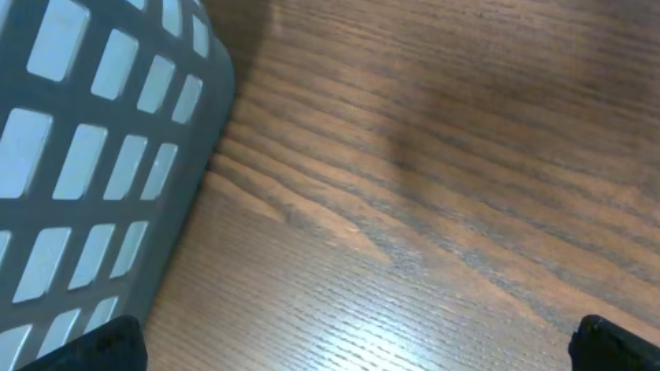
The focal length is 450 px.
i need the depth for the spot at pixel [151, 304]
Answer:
Roughly 0.247 m.
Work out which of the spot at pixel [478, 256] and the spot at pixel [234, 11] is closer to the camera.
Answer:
The spot at pixel [478, 256] is nearer the lens.
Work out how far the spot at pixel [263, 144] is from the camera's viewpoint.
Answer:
I'd say 0.241 m.
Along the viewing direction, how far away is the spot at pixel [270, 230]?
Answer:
Depth: 0.235 m.
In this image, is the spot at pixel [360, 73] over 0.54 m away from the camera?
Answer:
Nope.
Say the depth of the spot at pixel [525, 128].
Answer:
0.200 m or so.
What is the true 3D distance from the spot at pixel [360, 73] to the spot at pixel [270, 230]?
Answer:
The distance is about 0.094 m.
